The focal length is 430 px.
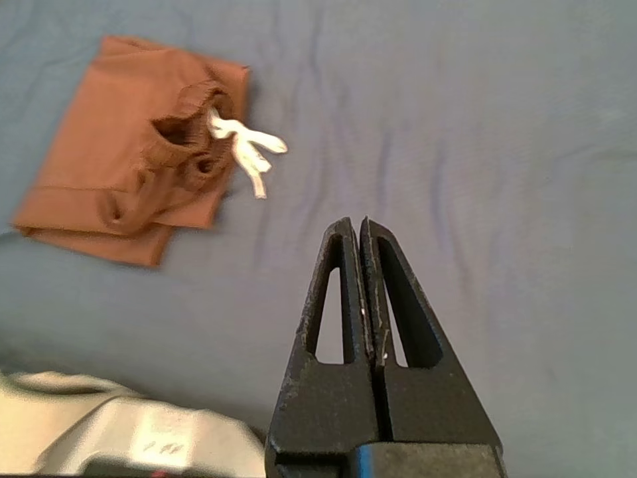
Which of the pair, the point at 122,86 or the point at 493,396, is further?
the point at 122,86

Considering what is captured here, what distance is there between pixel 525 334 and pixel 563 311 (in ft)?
0.162

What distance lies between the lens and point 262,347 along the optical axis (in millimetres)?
463

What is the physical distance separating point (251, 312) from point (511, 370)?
281mm

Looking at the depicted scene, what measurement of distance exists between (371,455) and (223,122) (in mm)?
502

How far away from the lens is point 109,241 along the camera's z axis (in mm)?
508

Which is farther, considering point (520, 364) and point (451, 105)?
point (451, 105)

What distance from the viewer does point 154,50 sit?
1.952 feet

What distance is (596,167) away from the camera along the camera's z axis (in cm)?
50.7

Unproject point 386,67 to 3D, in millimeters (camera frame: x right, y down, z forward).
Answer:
(93, -234, 580)

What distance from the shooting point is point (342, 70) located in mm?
584

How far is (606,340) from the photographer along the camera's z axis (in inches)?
17.34

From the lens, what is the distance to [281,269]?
1.599 feet

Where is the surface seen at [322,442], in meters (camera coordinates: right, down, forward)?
(0.001, 0.032, 0.067)

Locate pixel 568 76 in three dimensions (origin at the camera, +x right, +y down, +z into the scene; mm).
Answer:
(328, -214, 552)

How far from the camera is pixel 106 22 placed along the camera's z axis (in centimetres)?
66.4

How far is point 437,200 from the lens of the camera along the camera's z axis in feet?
1.656

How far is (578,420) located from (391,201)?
0.978 feet

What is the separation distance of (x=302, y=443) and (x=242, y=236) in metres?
0.453

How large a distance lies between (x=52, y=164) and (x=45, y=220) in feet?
0.278
